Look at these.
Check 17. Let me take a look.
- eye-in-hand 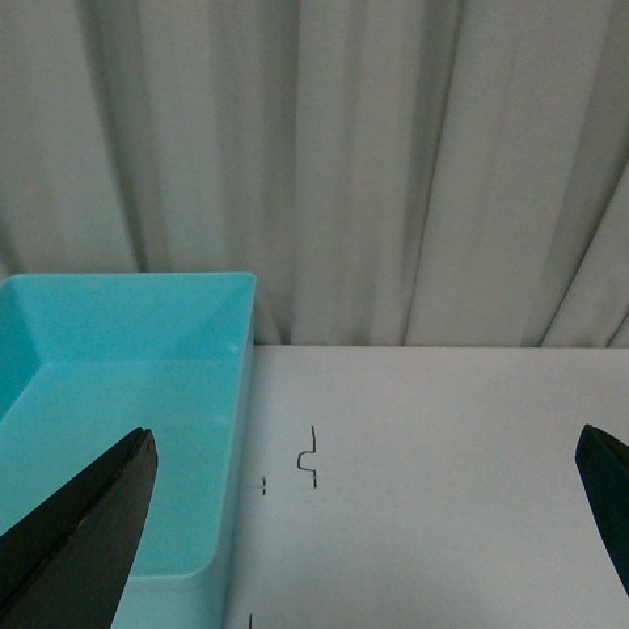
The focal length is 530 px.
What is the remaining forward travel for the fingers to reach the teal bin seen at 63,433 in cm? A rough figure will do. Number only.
28

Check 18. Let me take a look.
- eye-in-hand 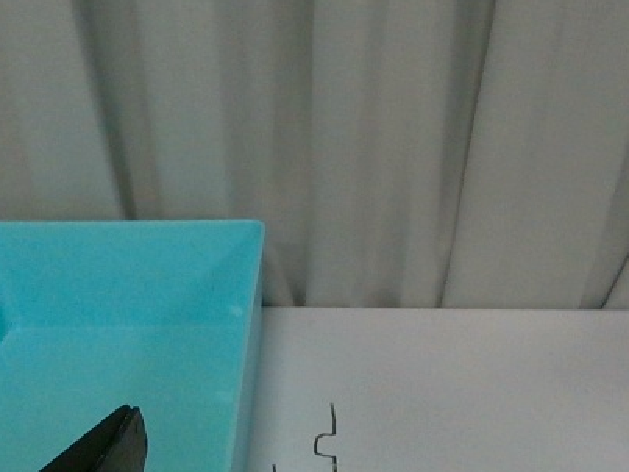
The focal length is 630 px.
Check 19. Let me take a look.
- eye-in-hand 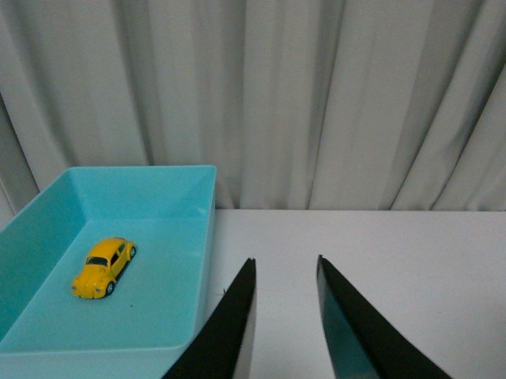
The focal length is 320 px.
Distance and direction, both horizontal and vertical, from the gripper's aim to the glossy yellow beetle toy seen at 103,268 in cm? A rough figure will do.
left 20, then down 22

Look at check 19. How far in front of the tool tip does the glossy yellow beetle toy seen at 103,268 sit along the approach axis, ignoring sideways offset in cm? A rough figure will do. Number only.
23

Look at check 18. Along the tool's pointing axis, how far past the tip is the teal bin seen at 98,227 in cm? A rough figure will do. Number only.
38

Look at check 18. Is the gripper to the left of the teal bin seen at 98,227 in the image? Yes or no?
no

